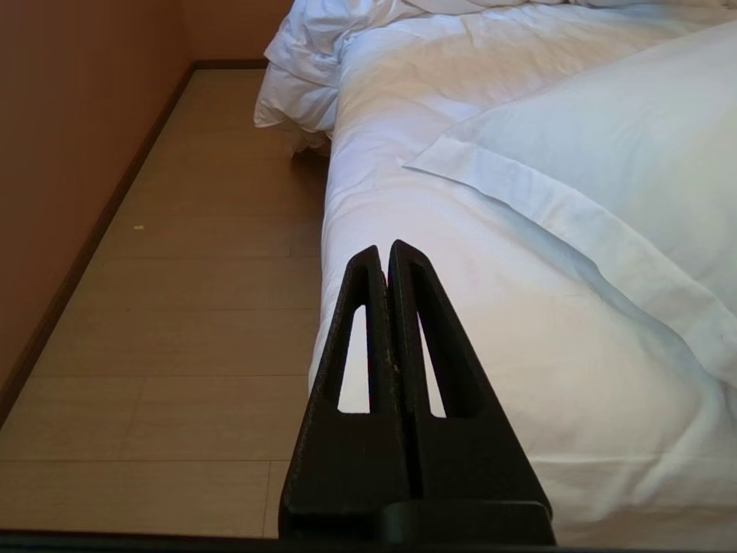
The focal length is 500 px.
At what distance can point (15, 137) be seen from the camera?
1.10 m

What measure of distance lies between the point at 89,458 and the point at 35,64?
965 millimetres

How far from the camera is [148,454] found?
991 mm

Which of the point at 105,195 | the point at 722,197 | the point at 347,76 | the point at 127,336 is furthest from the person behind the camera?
the point at 105,195

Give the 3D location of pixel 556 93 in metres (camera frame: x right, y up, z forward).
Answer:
(0.196, 0.192, 0.530)

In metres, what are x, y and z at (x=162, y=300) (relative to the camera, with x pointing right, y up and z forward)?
(-0.555, -0.065, 1.295)

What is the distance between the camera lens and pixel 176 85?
2.19 meters

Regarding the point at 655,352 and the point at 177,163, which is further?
the point at 177,163

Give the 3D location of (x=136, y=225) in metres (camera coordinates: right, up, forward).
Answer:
(-0.736, 0.162, 1.522)

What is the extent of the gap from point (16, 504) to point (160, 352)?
1.354 ft

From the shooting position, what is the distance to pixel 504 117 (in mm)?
553

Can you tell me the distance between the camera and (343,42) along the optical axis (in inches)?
42.99

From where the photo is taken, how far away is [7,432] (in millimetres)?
1019

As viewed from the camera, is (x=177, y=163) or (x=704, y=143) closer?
(x=704, y=143)

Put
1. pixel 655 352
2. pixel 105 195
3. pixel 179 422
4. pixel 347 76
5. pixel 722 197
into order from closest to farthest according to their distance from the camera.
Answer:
1. pixel 722 197
2. pixel 655 352
3. pixel 347 76
4. pixel 179 422
5. pixel 105 195

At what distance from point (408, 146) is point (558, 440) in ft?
1.43

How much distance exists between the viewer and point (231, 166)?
69.93 inches

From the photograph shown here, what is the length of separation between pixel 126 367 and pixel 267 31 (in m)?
1.93

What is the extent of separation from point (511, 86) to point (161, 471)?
975 mm

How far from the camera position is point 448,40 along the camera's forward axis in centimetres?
100.3

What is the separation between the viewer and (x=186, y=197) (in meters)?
1.63

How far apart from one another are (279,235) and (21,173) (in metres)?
0.68

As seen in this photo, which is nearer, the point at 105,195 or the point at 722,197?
the point at 722,197
